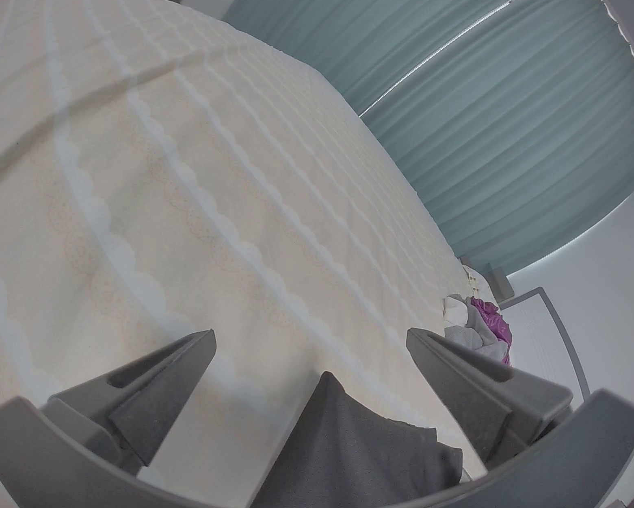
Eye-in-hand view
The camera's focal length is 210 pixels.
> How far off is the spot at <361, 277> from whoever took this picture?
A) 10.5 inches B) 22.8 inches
A)
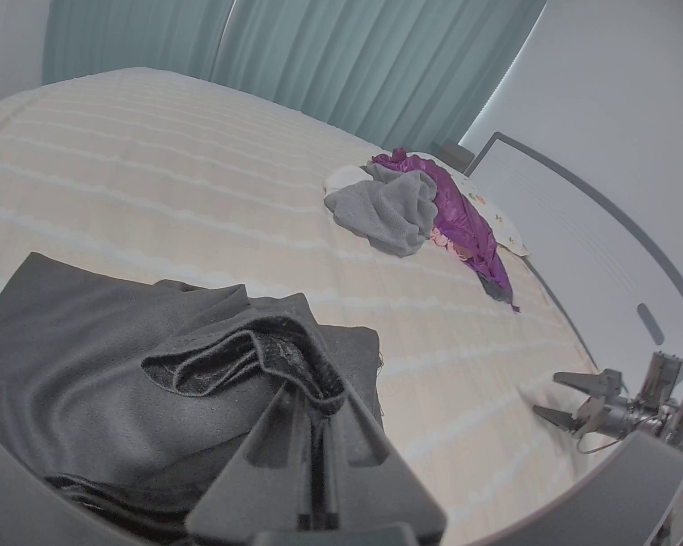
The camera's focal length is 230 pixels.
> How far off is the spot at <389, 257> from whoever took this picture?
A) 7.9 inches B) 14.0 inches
B)
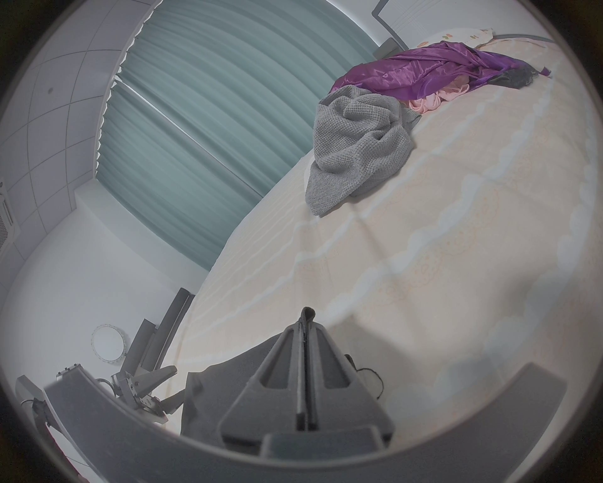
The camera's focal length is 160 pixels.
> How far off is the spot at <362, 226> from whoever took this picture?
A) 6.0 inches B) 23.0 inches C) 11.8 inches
A)
